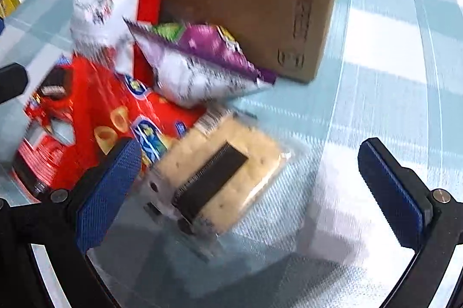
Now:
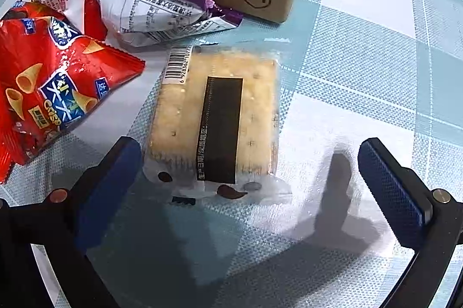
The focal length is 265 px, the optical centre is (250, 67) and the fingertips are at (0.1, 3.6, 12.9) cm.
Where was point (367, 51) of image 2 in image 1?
[384, 99]
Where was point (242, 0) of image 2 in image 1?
[277, 64]
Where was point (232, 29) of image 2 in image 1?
[268, 89]
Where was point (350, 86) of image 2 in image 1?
[371, 131]
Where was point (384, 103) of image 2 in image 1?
[401, 144]
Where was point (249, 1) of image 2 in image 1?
[284, 64]
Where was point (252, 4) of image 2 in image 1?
[286, 67]
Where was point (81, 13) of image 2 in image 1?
[130, 73]
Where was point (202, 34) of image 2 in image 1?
[243, 95]
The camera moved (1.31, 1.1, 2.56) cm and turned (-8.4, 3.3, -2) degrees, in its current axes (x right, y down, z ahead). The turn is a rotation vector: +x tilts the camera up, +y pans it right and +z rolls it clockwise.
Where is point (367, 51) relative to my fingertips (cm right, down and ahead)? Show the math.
Match in image 1: (384, 99)
Lens distortion: too large to triangulate
Depth by eye ~ 15.5 cm
Right of the camera ~ 7.4 cm
Down from the camera ~ -1.0 cm
Offset = (right, down, depth) - fingertips = (7.4, -1.0, 15.5) - (0.1, 3.6, 12.9) = (7.3, -4.6, 2.6) cm
Between the fingers? no
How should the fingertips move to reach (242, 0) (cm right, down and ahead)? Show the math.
Match in image 1: (277, 64)
Lens distortion: small
With the camera's turn undone = (277, 64) rotated by (8.4, -3.3, 2) degrees = (263, 26)
Parallax in y = 26 - 0 = 26 px
Pixels from centre = 26 - 67 = -41 px
Depth = (focal length * move down - pixels from centre * move ahead) / parallax = (265 * 1.1 - (-41) * 2.56) / 26 = (291.5 - (-104.96)) / 26 = 396.46 / 26 = 15.2 cm
Right of the camera = (x - centre x) * depth / focal length = (242 - 250) * 15.2 / 265 = -0.5 cm
Down from the camera = (y - centre y) * depth / focal length = (0 - 67) * 15.2 / 265 = -3.8 cm
Offset = (right, down, depth) - fingertips = (-0.5, -3.8, 15.2) - (0.1, 3.6, 12.9) = (-0.6, -7.4, 2.3) cm
Between the fingers? no
